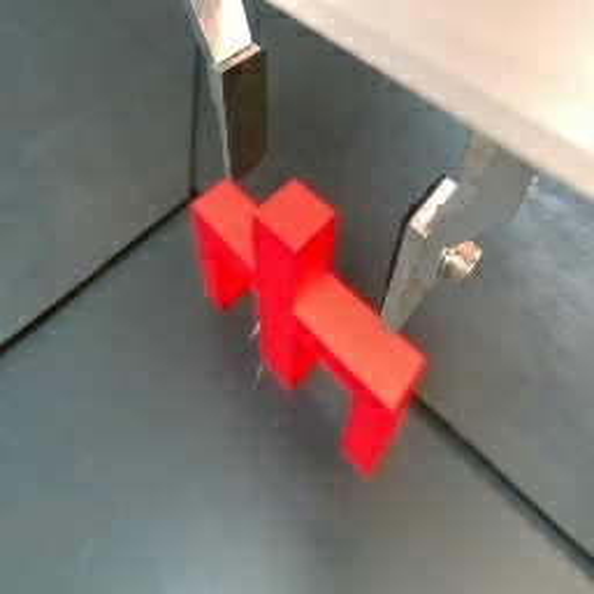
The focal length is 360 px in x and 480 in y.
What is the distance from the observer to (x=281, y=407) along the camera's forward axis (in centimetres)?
24.3

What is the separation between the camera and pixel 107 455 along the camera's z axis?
224 mm

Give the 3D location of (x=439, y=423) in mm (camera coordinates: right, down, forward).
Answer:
(99, 62, 240)

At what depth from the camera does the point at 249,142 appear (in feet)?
0.533

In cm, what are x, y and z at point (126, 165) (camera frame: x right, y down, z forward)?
(-13.6, -8.3, 30.0)

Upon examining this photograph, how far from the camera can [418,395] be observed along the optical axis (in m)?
0.241

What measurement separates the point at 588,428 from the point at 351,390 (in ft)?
0.436

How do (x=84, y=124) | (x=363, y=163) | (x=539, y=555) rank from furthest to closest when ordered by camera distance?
(x=84, y=124) → (x=363, y=163) → (x=539, y=555)

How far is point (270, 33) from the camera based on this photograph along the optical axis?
0.955 ft

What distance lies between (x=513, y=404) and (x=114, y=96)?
334mm

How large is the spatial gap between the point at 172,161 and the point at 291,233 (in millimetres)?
196

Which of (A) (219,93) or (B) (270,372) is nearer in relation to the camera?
(A) (219,93)

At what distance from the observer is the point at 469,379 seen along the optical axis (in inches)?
8.89

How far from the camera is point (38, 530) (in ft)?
0.664

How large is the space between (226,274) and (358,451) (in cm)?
12.8

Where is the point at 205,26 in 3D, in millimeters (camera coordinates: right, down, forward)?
(-30, -74, 130)

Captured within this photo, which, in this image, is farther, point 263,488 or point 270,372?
point 270,372

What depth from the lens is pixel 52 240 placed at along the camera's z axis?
26.9cm

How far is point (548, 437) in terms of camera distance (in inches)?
8.09

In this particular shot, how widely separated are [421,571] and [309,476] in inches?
2.82

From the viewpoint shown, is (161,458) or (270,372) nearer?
(161,458)

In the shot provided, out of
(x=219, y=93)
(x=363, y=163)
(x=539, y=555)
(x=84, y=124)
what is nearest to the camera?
(x=219, y=93)

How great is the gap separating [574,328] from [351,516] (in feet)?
0.485
